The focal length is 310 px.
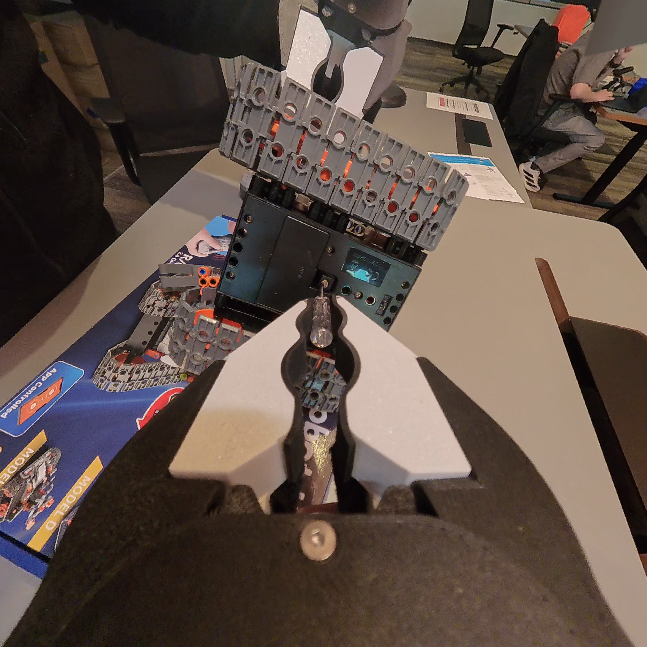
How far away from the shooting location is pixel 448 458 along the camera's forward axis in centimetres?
6.6

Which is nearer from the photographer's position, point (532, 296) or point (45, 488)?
point (45, 488)

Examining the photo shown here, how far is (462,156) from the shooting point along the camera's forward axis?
40.43 inches

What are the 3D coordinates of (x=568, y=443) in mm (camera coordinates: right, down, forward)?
(234, 115, 291)

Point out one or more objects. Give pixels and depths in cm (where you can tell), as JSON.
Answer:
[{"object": "seated person", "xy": [573, 95], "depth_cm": 220.2}, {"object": "blue box", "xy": [76, 418], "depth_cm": 20.2}, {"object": "small clear-handled screwdriver", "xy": [320, 321]}, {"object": "track", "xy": [336, 158], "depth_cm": 13.8}, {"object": "light grey table", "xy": [490, 319], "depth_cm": 38.4}]

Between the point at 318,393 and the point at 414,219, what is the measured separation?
0.388ft

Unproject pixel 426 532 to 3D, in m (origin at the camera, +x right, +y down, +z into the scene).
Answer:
(0.017, 0.035, 0.050)

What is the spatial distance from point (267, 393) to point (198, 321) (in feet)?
0.334

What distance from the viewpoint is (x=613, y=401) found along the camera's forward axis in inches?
12.76

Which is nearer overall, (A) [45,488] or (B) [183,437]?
(B) [183,437]

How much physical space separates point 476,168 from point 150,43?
1267mm

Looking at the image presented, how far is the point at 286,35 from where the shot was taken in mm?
208

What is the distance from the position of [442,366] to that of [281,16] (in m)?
0.321

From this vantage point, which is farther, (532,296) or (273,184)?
(532,296)

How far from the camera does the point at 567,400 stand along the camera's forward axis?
32.1cm

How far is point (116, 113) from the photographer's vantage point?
1.070 metres

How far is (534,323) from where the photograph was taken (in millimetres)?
388

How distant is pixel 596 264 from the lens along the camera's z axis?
0.480 m
